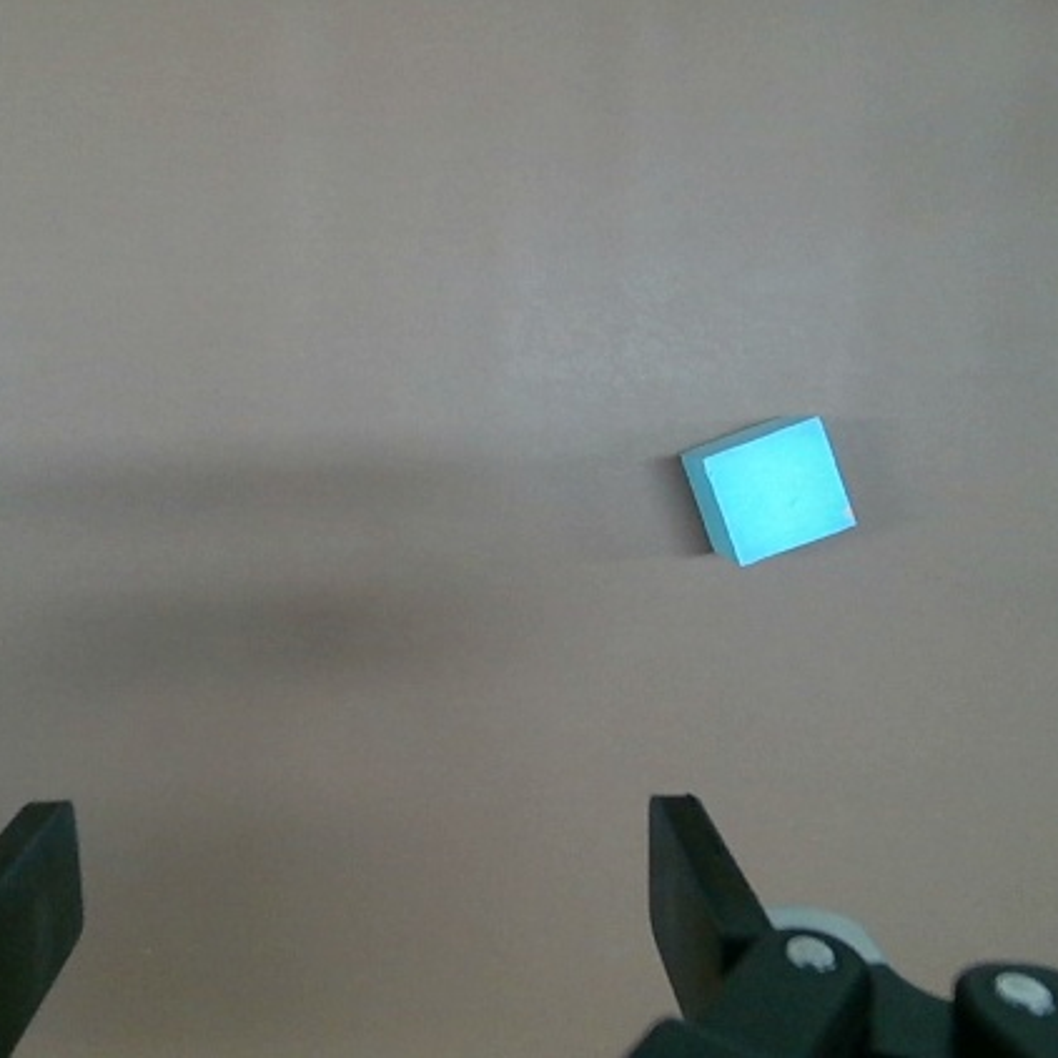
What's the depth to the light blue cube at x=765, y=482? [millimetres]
485 mm.
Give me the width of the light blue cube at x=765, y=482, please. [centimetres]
7 cm.
